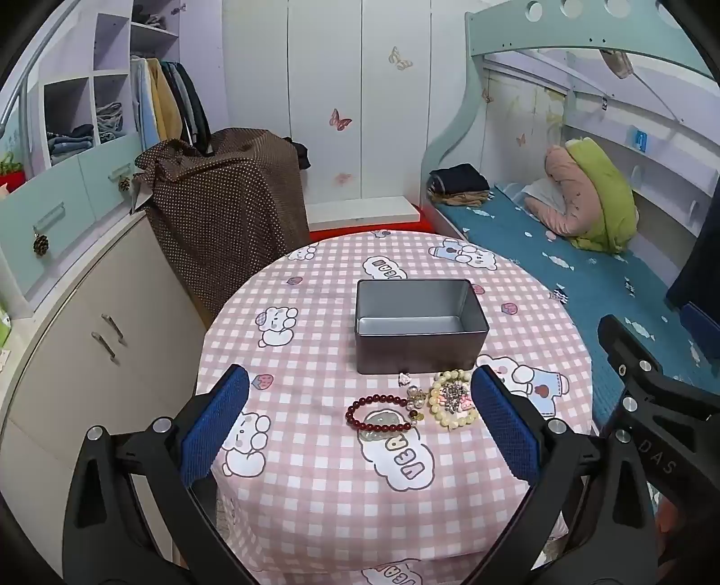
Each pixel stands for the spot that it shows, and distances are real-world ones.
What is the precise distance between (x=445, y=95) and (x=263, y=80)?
1.026 m

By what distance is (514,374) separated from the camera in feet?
0.960

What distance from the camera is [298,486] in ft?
0.676

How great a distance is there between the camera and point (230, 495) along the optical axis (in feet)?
0.620

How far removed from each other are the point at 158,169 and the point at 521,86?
6.687ft

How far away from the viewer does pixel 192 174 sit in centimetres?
72.0

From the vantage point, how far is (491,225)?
4.041ft

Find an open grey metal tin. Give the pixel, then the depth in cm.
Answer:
(420, 324), 36.8 cm

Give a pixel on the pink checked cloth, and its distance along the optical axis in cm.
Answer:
(315,495), 19.9 cm

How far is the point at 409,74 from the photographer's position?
1179 mm

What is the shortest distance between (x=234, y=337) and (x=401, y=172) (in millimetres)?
1485

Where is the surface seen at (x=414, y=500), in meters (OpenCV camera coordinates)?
(0.049, 0.190, 0.193)

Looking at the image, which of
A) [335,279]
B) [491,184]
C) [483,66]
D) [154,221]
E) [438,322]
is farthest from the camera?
[491,184]

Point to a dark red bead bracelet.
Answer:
[377, 412]

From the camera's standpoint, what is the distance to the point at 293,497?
19.6 cm

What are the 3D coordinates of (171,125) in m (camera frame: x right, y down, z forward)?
(-0.782, -0.680, 0.789)

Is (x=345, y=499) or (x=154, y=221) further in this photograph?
(x=154, y=221)

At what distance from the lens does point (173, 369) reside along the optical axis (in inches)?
32.51

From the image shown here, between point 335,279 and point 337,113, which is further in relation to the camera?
point 337,113

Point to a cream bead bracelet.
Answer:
(452, 401)

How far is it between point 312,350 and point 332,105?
55.77 inches
